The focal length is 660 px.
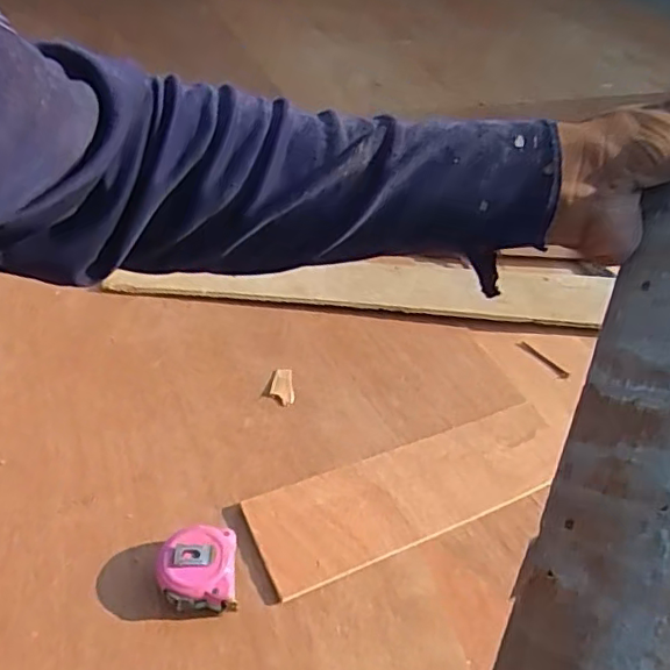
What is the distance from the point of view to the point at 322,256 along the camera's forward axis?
0.347 meters

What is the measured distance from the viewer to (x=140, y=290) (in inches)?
31.99

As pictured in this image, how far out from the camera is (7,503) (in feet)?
1.995

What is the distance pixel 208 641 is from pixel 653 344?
0.415 m

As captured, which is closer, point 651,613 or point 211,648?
point 651,613

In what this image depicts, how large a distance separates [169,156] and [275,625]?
0.405m

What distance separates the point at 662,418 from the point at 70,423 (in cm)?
56.6

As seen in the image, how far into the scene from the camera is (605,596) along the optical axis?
300mm

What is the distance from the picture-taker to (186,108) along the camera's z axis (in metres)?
0.319

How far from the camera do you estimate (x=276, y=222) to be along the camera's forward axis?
0.322m

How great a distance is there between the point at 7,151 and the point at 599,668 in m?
0.320

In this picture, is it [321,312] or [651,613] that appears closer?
[651,613]

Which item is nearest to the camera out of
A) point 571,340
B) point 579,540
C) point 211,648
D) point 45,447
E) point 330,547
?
point 579,540

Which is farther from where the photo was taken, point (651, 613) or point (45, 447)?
point (45, 447)

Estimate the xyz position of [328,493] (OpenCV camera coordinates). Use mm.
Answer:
(-6, 153, 635)

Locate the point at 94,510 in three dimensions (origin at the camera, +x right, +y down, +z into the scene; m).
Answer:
(-0.222, 0.162, 0.610)

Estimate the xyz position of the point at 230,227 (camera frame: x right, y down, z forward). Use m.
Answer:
(-0.051, -0.053, 0.322)

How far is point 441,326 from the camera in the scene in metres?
0.822

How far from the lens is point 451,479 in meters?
0.662

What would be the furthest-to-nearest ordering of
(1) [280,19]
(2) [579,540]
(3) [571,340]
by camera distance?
(1) [280,19] > (3) [571,340] > (2) [579,540]

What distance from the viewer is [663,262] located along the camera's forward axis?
0.339 meters

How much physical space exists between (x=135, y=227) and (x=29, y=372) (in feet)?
1.595

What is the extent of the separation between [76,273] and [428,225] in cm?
17.6
